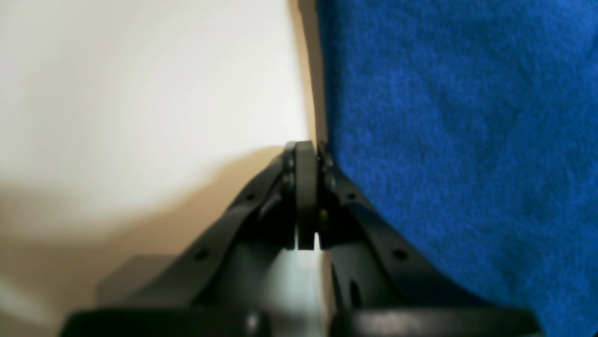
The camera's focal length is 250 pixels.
Find the depth of the point at 86,190. Roughly is fine.
110 millimeters.

When you look at this photo, can you tell me which of the two, the point at 49,194 or the point at 510,273, is positioned farther away from the camera that took it?
The point at 510,273.

What's the range from the camera to the point at 106,94? Roughly is fine.
110 millimeters.

what is distance between the point at 20,291 and the point at 487,152
Roughly is fine.
227 millimeters.

What's the depth to the point at 487,152? Roughly is fine.
129 millimeters.

